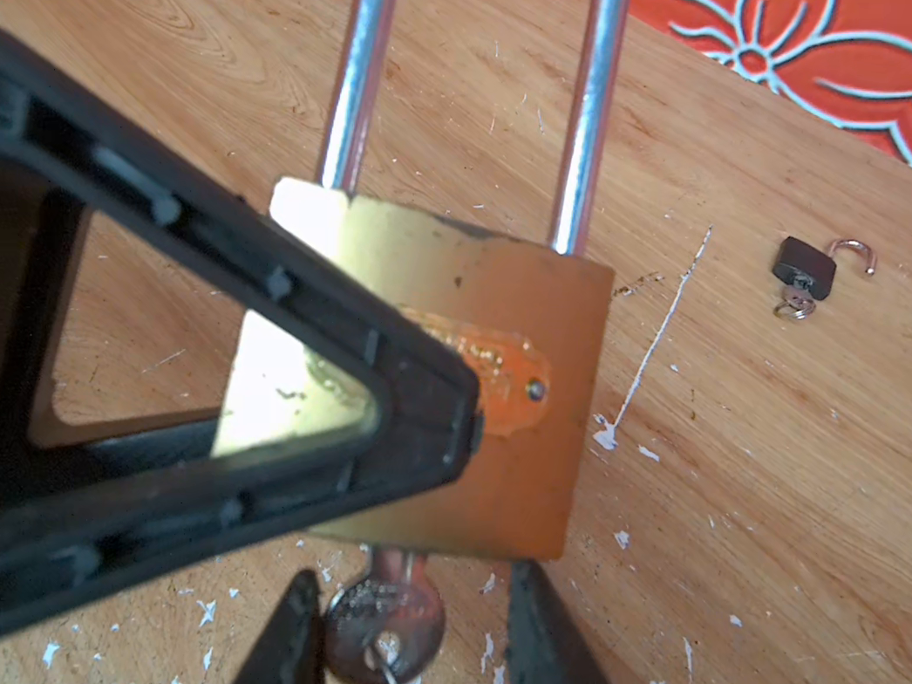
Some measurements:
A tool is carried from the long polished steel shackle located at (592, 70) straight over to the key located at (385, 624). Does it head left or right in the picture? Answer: left
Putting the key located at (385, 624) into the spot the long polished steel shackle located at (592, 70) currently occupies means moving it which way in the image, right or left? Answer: right
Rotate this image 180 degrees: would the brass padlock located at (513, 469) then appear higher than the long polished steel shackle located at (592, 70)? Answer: yes
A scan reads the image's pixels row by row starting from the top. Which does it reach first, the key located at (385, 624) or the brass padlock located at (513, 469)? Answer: the brass padlock
